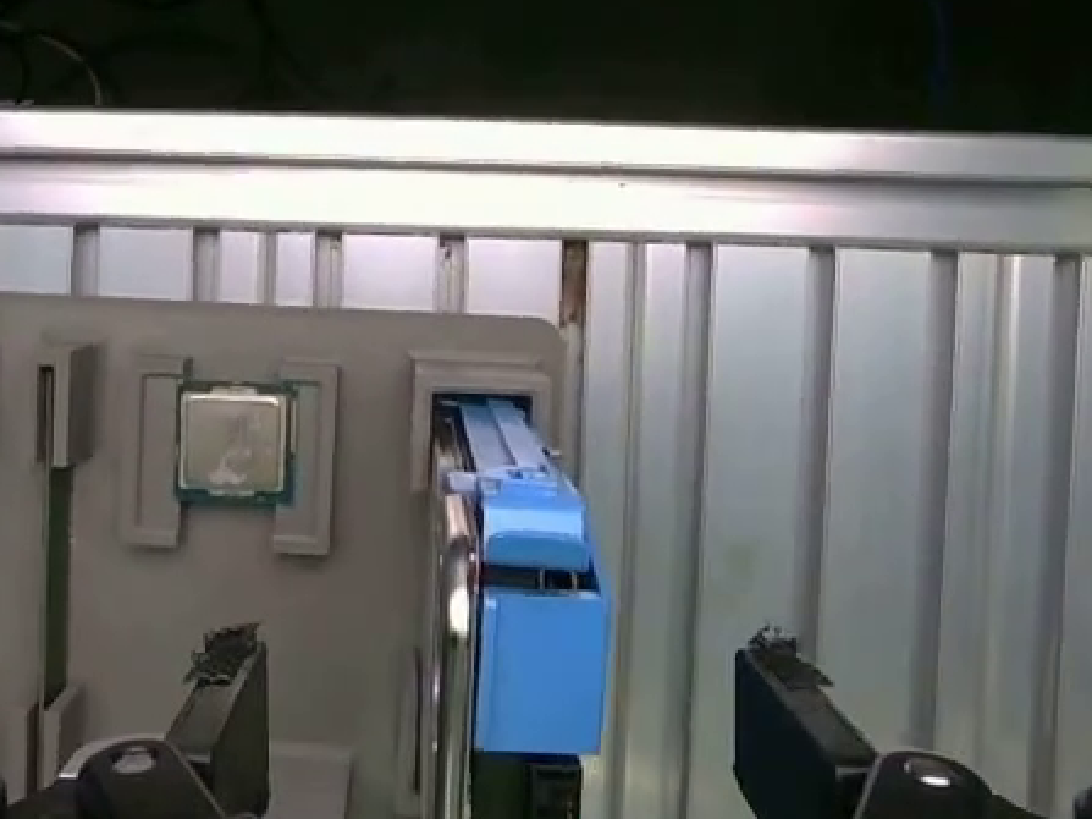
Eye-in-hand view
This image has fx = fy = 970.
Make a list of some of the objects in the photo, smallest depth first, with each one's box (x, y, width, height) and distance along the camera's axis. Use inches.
- blue plastic device: [442, 398, 169, 357], 6.1 in
- CPU chip: [176, 384, 115, 117], 11.6 in

